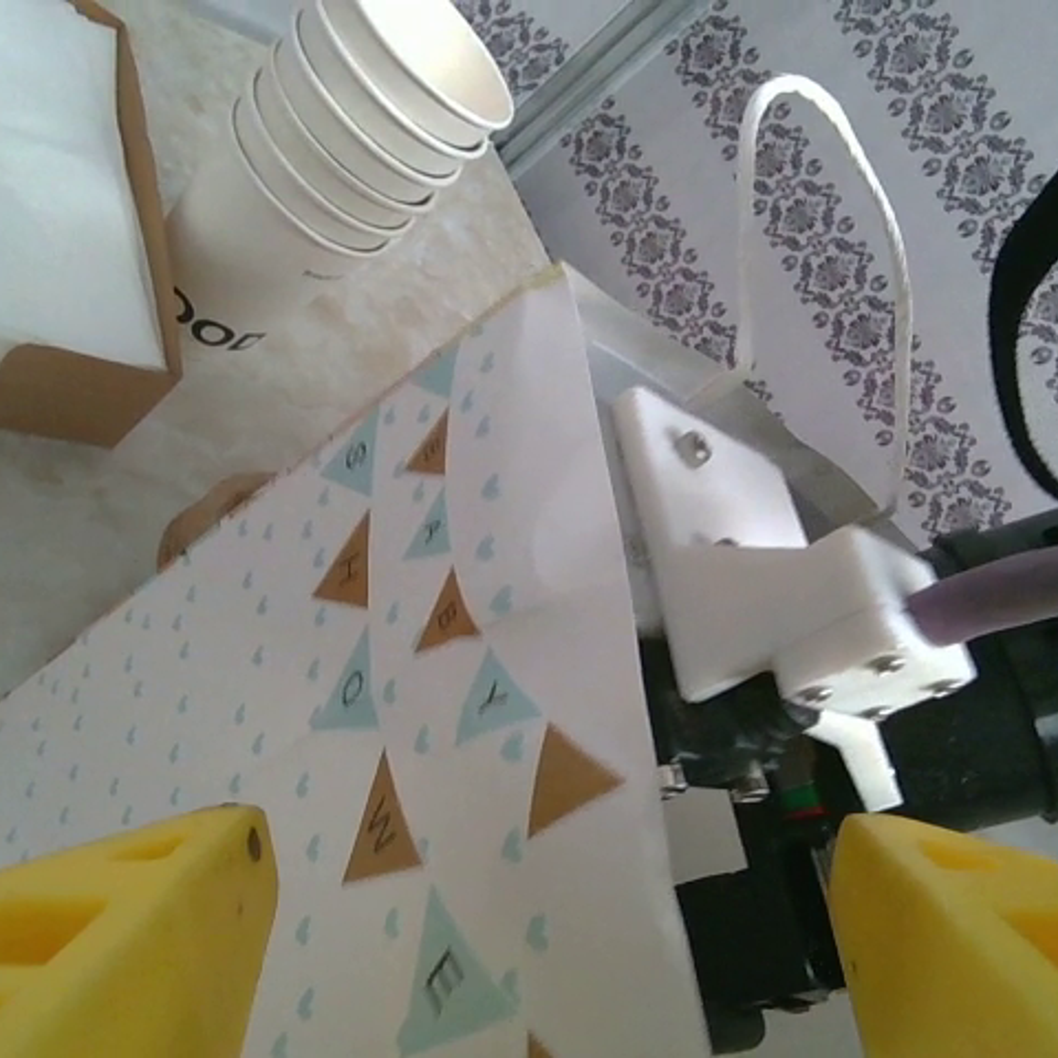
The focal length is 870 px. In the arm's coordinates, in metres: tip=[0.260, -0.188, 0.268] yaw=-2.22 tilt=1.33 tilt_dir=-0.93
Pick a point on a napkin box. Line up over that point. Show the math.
Napkin box: pixel (49, 391)
Going straight down, the gripper lands at: (554, 852)
Error right in the picture: about -0.048 m
Error up in the picture: about 0.224 m
Picture right, in the arm's axes = (cos(yaw), sin(yaw)) = (cos(-2.22), sin(-2.22)) = (-0.605, -0.797)
Picture up, in the arm's axes = (-sin(yaw), cos(yaw)) = (0.797, -0.605)
Move = error right * picture right + error up * picture up = -0.048 * (-0.605, -0.797) + 0.224 * (0.797, -0.605) = (0.208, -0.097) m
Target = tip + move = (0.260, -0.188) + (0.208, -0.097) = (0.468, -0.285) m
Length of the move = sqrt(0.208^2 + (-0.097)^2) = 0.230 m
Already lined up (within 0.02 m)? 0.230 >= 0.02, so no
